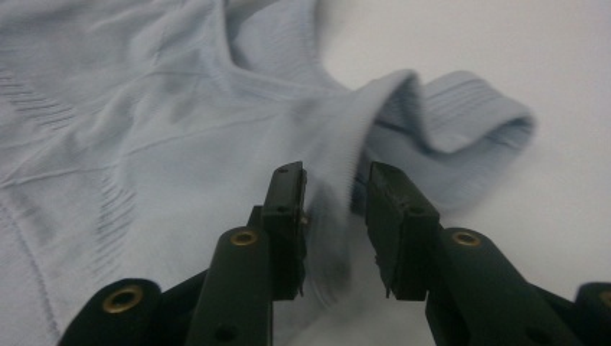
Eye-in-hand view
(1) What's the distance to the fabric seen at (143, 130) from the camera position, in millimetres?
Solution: 193 mm or so.
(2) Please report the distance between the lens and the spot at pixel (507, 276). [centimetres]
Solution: That's 6.0 cm.
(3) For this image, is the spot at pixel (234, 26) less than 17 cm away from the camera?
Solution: no
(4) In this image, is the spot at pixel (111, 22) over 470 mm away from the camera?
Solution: no
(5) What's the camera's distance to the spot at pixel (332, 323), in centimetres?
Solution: It's 13.4 cm away.
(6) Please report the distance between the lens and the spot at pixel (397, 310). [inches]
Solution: It's 5.6 in away.
